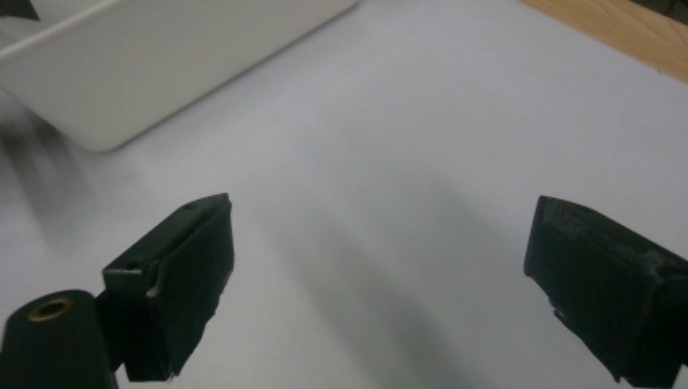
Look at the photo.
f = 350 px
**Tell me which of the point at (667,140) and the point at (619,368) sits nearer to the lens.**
The point at (619,368)

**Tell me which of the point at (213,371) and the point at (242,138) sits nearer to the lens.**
The point at (213,371)

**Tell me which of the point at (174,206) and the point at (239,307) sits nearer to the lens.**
The point at (239,307)

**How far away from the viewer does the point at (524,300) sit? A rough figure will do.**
195 mm

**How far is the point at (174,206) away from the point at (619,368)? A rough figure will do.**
241 mm

